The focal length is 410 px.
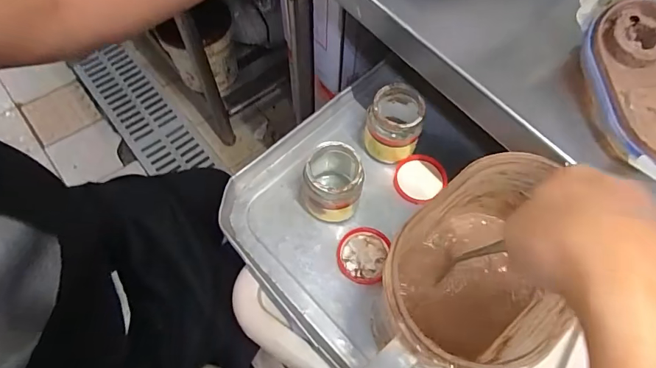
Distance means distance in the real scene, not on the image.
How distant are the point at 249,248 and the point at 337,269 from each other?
0.11 meters

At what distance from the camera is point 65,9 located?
0.33 metres

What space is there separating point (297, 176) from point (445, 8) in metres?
0.26

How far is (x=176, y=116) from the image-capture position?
132.9cm

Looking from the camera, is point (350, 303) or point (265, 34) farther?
point (265, 34)

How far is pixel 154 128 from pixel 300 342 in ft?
3.48

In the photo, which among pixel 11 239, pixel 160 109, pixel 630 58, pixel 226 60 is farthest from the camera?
pixel 160 109

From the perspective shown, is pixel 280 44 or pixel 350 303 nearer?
pixel 350 303

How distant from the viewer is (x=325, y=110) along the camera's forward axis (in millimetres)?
558

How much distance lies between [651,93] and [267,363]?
3.197 feet

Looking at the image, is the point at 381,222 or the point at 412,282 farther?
the point at 381,222

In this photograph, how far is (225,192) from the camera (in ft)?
1.61

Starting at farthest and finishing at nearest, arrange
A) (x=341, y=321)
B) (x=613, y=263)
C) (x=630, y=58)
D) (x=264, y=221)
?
1. (x=264, y=221)
2. (x=341, y=321)
3. (x=630, y=58)
4. (x=613, y=263)

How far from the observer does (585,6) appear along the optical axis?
1.134 feet

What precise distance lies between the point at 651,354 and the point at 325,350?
1.134 feet

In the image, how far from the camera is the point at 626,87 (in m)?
0.35

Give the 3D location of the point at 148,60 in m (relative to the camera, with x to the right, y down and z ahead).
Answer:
(-0.605, -0.415, 1.394)

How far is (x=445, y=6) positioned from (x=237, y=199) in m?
0.32

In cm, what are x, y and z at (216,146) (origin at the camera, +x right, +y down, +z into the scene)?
(-35.2, -11.9, 130.1)

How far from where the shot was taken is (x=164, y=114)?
133.5 centimetres

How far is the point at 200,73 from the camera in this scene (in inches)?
41.66

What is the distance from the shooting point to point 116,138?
1.31 m

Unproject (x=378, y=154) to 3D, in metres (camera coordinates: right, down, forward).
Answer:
(0.063, -0.037, 0.514)
